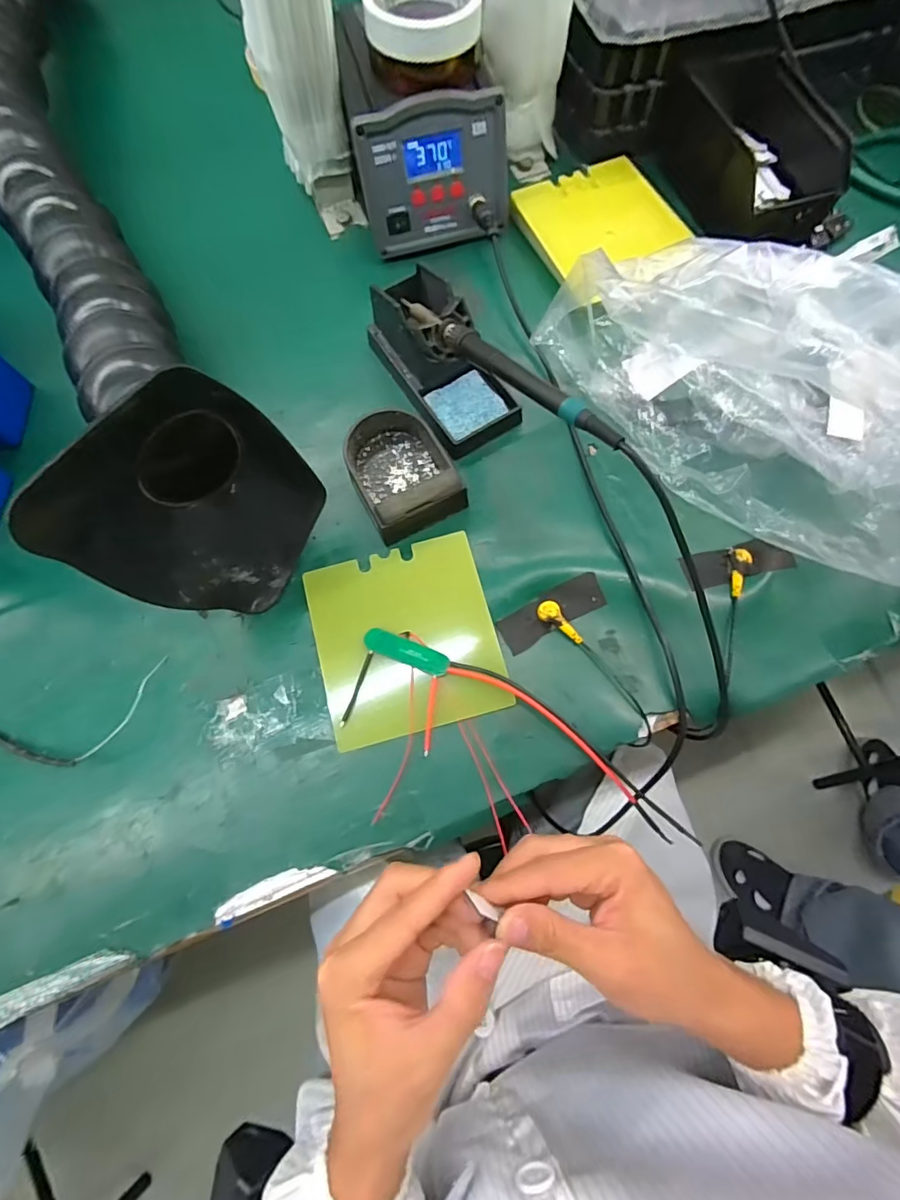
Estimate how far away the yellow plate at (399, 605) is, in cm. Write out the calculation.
Endpoints: (391, 550), (438, 727)
Real size ~ 13.8 cm
Apparent size = sqrt((438 - 391)**2 + (727 - 550)**2) = 183 px
Focal length ~ 520 px
Depth = focal length * real size / apparent size = 520 * 13.8 / 183 = 39.2 cm
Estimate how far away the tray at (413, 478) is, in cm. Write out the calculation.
Endpoints: (374, 413), (430, 526)
Real size ~ 10.1 cm
Apparent size = sqrt((430 - 374)**2 + (526 - 413)**2) = 126 px
Depth = focal length * real size / apparent size = 520 * 10.1 / 126 = 41.7 cm
